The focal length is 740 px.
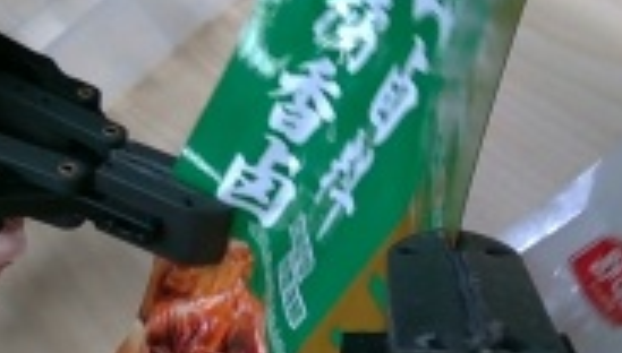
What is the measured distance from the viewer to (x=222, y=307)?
208mm

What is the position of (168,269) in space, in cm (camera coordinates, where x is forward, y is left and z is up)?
(23.0, 4.3, -2.9)

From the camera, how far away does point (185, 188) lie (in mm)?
215

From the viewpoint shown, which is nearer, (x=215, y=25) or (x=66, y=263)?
(x=66, y=263)

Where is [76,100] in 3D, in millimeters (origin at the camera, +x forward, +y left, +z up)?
(246, 74, 24)

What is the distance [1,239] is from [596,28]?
23.4 centimetres

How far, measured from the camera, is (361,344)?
92 mm

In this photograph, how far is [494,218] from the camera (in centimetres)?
26.6

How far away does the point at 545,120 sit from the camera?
0.28 m

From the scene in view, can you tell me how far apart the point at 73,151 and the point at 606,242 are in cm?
16.4

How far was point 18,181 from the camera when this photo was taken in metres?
0.21

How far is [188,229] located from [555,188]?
0.441 ft

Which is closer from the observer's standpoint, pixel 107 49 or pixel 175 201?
pixel 175 201

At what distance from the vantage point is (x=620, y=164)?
0.23 m

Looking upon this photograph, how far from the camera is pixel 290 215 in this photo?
7.44 inches

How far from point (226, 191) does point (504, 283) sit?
127 millimetres

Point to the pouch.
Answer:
(368, 117)

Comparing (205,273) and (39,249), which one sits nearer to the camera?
(205,273)
